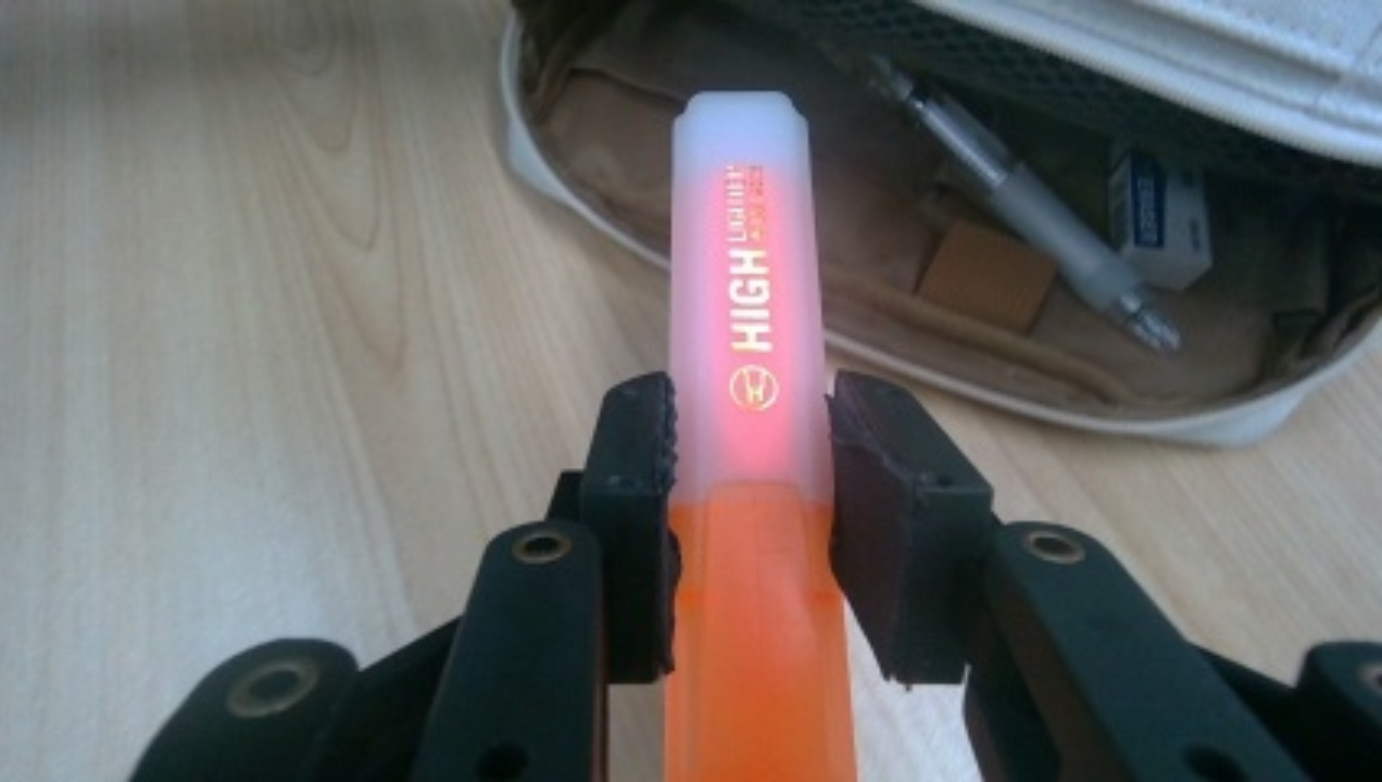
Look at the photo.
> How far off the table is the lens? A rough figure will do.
0.15 m
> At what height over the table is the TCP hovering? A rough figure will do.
0.05 m
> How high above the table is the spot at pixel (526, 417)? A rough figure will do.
0.00 m
